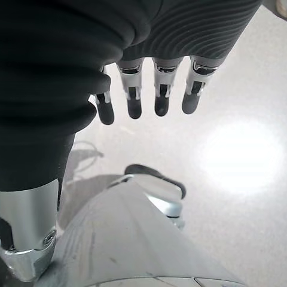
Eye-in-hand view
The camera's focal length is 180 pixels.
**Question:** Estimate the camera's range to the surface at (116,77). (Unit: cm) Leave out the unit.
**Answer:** 57.5

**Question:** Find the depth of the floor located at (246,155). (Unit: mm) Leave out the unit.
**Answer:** 513

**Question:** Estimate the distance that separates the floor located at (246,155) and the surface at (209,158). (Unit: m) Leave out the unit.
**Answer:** 0.099

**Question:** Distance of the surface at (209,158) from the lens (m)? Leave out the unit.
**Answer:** 0.526

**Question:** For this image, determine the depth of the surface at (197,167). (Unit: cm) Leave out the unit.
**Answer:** 53.0

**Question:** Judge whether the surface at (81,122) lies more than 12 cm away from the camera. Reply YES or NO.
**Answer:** NO

